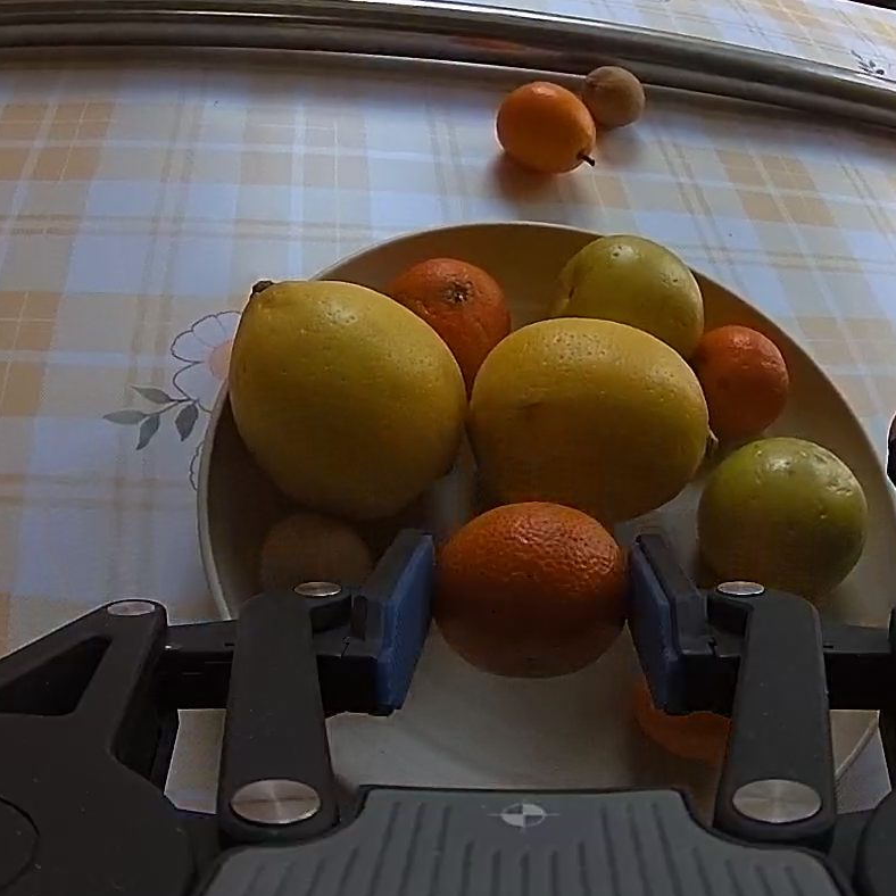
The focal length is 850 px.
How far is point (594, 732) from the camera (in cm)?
19.6
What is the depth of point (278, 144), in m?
0.312
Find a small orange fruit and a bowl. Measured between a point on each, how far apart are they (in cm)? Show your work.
Small orange fruit: at (544, 123), depth ~ 31.9 cm
Bowl: at (469, 728), depth ~ 18.9 cm
Difference in the image plane ~ 17.8 cm
Depth difference = 31.9 - 18.9 = 13.0 cm
Distance = sqrt(difference in the image plane**2 + depth difference**2) = sqrt(17.8**2 + 13.0**2) = 22.0 cm
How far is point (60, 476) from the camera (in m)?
0.206
